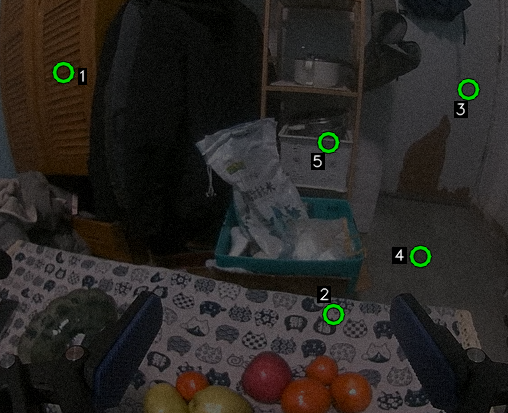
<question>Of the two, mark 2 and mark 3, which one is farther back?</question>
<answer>mark 3</answer>
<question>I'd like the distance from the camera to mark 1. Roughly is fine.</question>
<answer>0.72 meters</answer>
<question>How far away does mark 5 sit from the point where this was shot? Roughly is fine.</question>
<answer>0.77 meters</answer>
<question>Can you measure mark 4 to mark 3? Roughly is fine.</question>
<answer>1.04 meters</answer>
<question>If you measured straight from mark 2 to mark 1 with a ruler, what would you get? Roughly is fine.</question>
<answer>1.08 meters</answer>
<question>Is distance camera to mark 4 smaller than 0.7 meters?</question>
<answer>no</answer>
